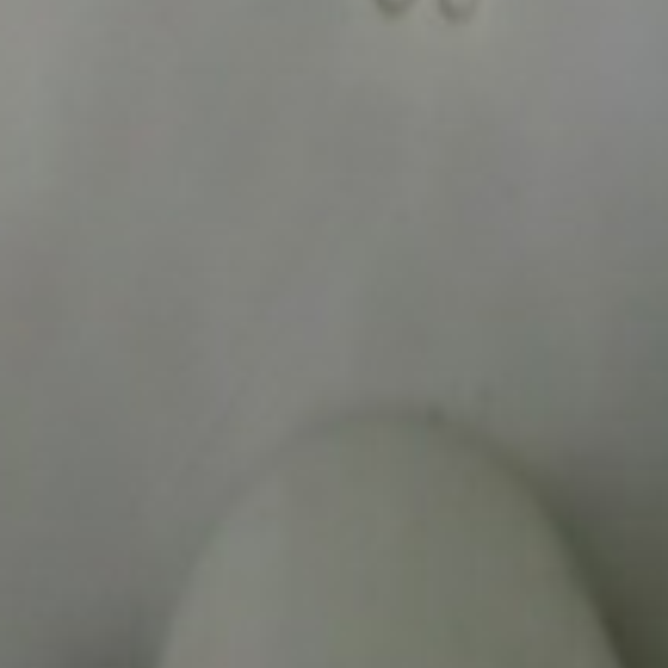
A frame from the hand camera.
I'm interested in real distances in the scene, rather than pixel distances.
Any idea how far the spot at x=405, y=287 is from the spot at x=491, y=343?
0.4 in
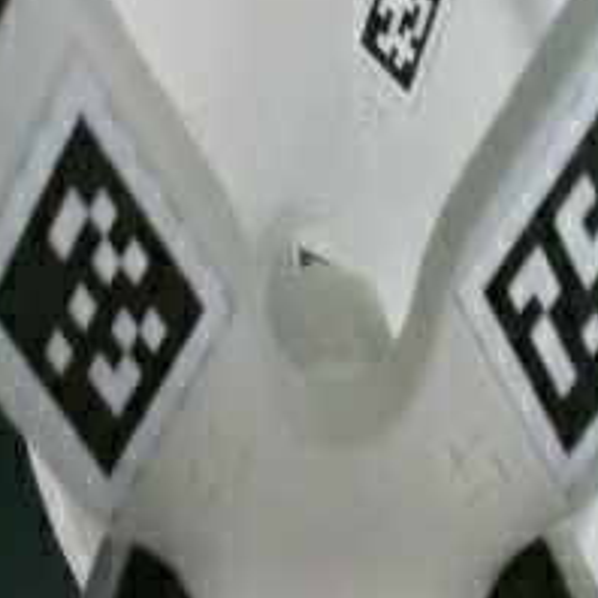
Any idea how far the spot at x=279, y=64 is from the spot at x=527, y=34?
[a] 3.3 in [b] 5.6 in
[a] 3.3 in
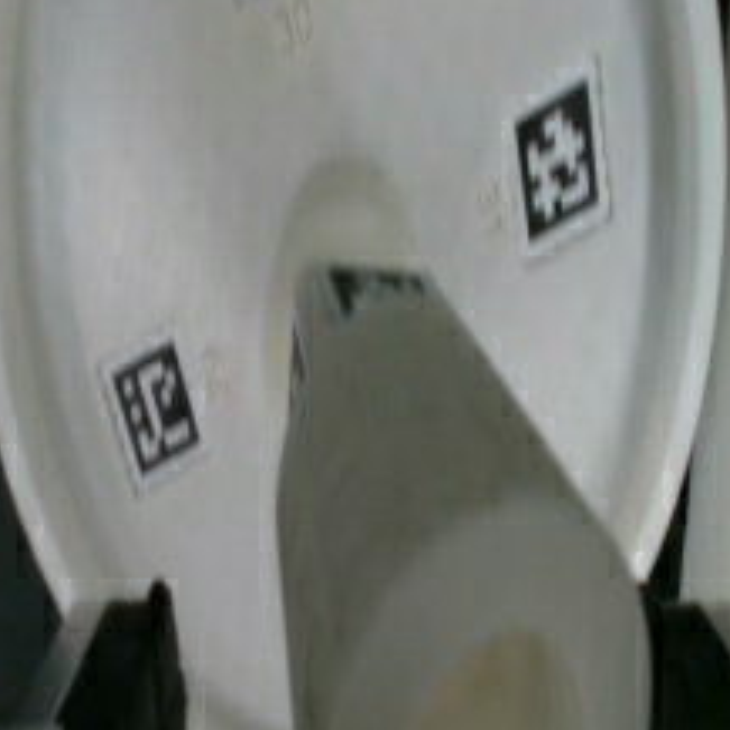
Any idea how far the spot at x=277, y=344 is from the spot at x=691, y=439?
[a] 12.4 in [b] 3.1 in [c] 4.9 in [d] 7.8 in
[c] 4.9 in
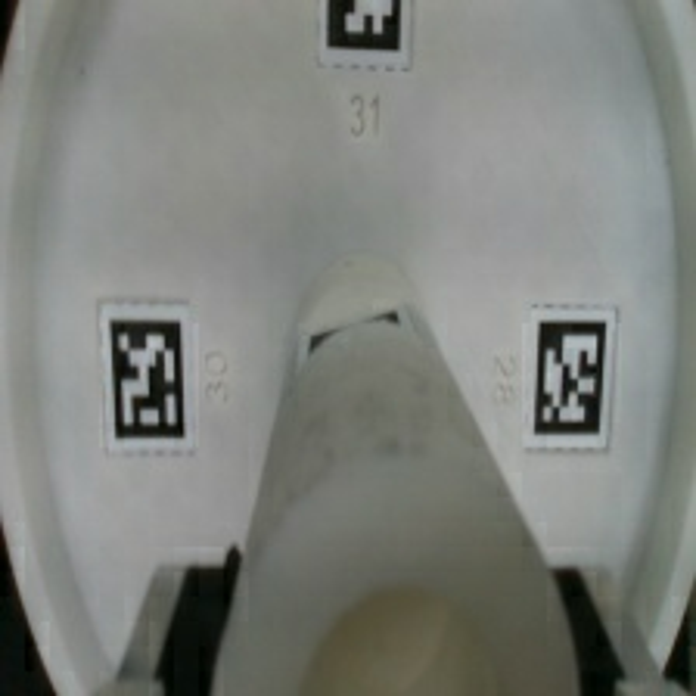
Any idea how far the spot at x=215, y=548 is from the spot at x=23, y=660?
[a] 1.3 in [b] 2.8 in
[b] 2.8 in
